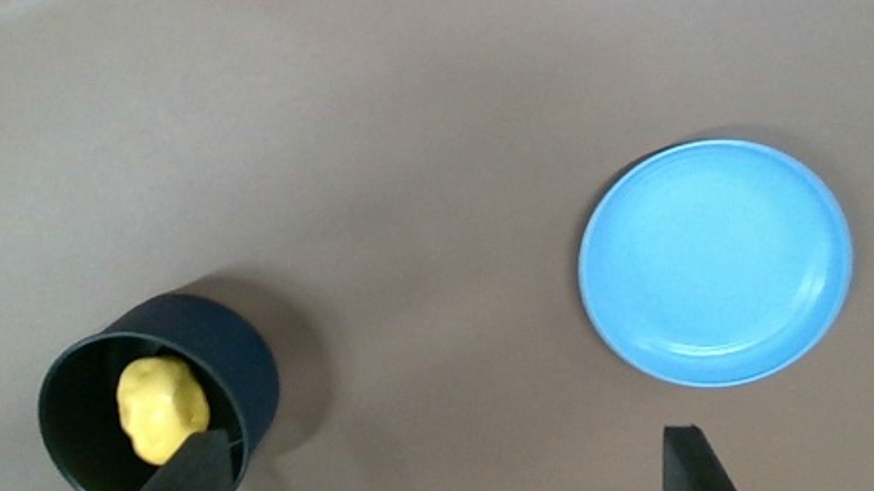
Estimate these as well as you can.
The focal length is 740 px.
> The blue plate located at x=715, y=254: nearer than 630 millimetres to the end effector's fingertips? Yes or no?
Yes
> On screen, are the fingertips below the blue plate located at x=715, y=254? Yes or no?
Yes
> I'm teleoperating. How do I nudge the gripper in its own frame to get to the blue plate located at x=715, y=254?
Right 184 millimetres, down 51 millimetres and forward 396 millimetres
